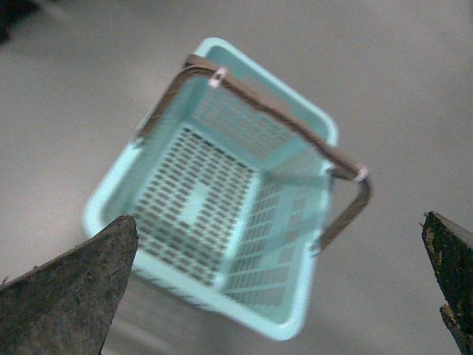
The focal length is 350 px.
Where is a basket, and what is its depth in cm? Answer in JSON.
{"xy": [288, 322], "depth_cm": 40.3}
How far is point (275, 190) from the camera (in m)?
0.666
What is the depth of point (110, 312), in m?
0.085
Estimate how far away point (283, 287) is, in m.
0.458
